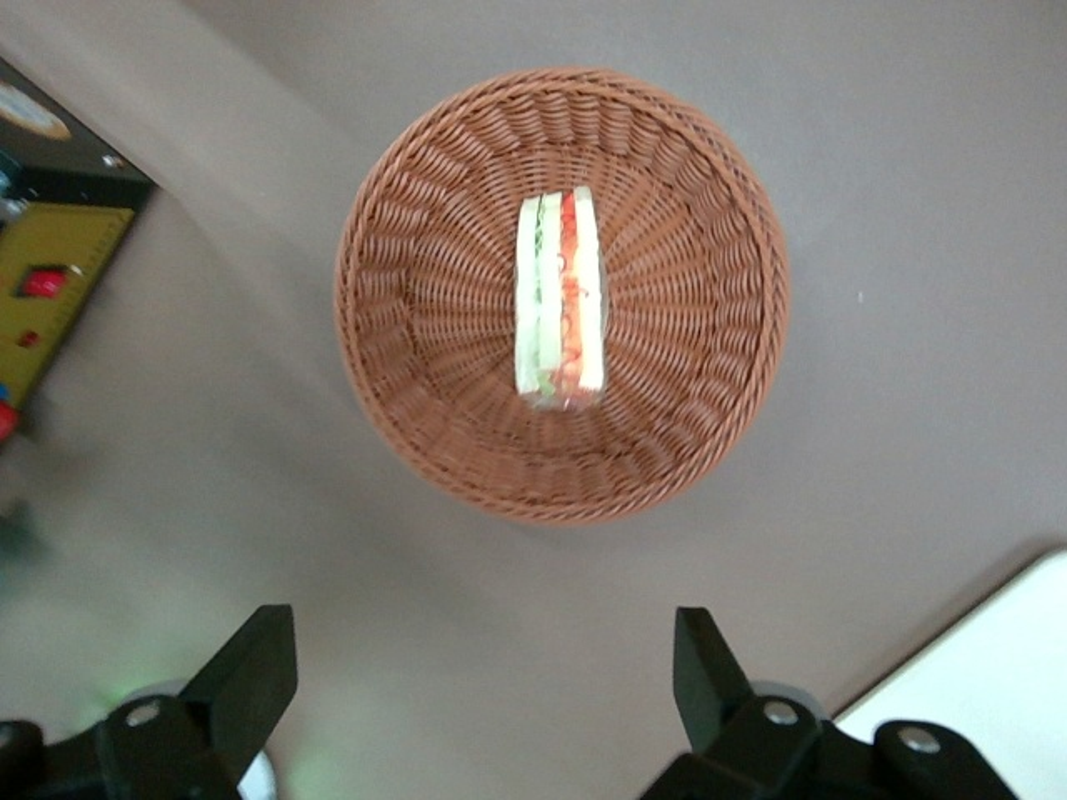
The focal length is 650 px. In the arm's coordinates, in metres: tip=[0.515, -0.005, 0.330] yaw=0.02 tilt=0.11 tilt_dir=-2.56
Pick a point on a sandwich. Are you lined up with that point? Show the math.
Sandwich: at (557, 299)
Spot straight below the gripper: (560, 379)
Gap right in the image ≈ 0.003 m
Gap up in the image ≈ 0.066 m
Image right, in the arm's axes = (cos(yaw), sin(yaw)) = (cos(0.02), sin(0.02)) = (1.000, 0.020)
Image up, in the arm's axes = (-sin(yaw), cos(yaw)) = (-0.020, 1.000)
Move = gap right × image right + gap up × image up = 0.003 × (1.000, 0.020) + 0.066 × (-0.020, 1.000) = (0.002, 0.066) m
Goal = tip + move = (0.515, -0.005) + (0.002, 0.066) = (0.517, 0.061) m
Distance to move = √(0.002² + 0.066²) = 0.066 m
Lined up (within 0.02 m)? 0.066 ≥ 0.02, so no
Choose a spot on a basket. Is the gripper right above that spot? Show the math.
Basket: at (415, 334)
Spot straight below the gripper: (560, 379)
Gap right in the image ≈ -0.105 m
Gap up in the image ≈ 0.036 m
Image right, in the arm's axes = (cos(yaw), sin(yaw)) = (cos(0.02), sin(0.02)) = (1.000, 0.020)
Image up, in the arm's axes = (-sin(yaw), cos(yaw)) = (-0.020, 1.000)
Move = gap right × image right + gap up × image up = -0.105 × (1.000, 0.020) + 0.036 × (-0.020, 1.000) = (-0.106, 0.034) m
Goal = tip + move = (0.515, -0.005) + (-0.106, 0.034) = (0.409, 0.029) m
Distance to move = √((-0.106)² + 0.034²) = 0.111 m
Lined up (within 0.02 m)? 0.111 ≥ 0.02, so no
